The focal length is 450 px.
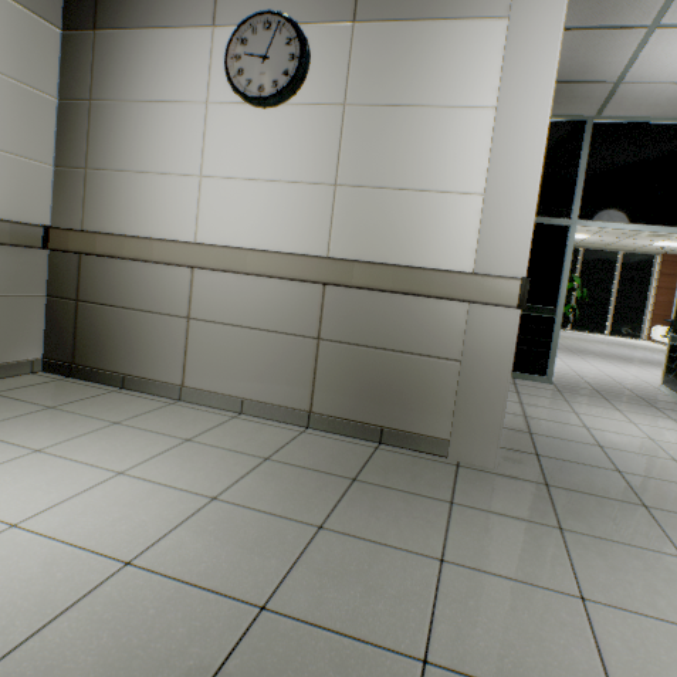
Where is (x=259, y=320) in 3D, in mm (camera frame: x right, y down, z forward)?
(-535, -134, 3144)

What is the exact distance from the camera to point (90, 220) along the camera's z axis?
11.5 ft

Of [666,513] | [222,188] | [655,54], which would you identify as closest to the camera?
[666,513]

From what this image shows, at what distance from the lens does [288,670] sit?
4.05 ft

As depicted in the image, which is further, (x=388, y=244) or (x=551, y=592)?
(x=388, y=244)

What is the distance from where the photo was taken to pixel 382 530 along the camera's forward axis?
194cm

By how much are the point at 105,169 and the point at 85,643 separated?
3.17 metres

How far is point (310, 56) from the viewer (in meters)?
2.85

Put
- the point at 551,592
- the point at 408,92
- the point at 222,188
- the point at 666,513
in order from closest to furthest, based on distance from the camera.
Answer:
the point at 551,592
the point at 666,513
the point at 408,92
the point at 222,188

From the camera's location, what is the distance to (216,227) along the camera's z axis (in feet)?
10.4

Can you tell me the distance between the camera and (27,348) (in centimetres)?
364

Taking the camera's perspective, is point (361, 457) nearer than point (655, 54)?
Yes

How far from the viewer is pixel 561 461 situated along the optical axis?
2.95 m

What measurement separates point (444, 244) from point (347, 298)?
0.70 m

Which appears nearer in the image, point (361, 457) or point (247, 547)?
point (247, 547)

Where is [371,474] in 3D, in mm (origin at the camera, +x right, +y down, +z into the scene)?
(183, 726, 2468)

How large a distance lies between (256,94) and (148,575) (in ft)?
8.97

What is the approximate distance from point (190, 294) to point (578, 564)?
2.78 metres

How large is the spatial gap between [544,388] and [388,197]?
3.65 m

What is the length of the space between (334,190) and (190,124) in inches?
46.2

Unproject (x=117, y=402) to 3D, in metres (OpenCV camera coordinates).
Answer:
(-1.51, 0.43, 3.22)

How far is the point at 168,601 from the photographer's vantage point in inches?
56.8

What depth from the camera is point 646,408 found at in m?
4.85
